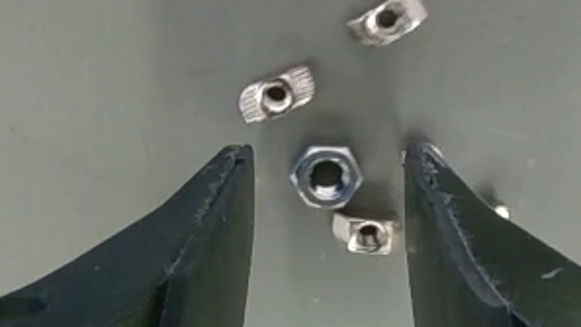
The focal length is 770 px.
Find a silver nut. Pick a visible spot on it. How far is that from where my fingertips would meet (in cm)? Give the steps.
Where the fingertips would meet: pixel (325, 164), depth ~ 14.9 cm
Silver nut: pixel (325, 177), depth ~ 16.1 cm
Ahead = object depth - fingertip depth = 16.1 - 14.9 = 1.2 cm
Right of the fingertips ~ 0.0 cm
Down from the fingertips ~ 0.4 cm
Total distance = sqrt(ahead**2 + right**2 + down**2) = sqrt(1.2**2 + 0.0**2 + 0.4**2) = 1.3 cm
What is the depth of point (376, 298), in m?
0.17
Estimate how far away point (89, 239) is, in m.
0.16
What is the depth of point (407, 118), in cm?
15.9
